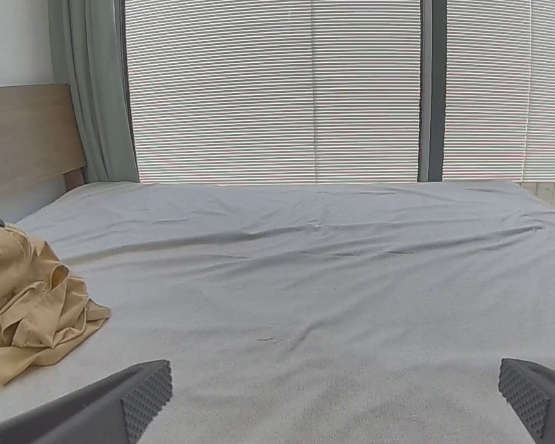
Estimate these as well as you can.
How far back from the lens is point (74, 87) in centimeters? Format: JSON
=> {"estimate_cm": 146.2}
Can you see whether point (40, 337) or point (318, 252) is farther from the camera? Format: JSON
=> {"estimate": "point (318, 252)"}
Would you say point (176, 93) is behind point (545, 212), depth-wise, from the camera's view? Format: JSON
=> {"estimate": true}
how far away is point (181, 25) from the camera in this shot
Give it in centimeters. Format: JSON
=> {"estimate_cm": 147.3}
